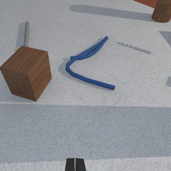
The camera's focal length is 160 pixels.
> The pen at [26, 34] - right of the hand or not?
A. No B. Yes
A
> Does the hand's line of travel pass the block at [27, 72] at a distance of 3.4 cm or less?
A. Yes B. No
B
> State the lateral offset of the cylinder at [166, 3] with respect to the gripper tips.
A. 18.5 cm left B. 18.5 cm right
B
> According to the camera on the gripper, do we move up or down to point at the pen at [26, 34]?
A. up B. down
A
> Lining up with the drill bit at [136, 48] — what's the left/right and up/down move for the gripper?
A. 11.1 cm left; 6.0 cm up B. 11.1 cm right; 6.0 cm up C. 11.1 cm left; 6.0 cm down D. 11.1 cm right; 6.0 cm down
B
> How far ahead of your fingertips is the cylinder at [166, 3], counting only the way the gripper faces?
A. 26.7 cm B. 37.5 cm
A
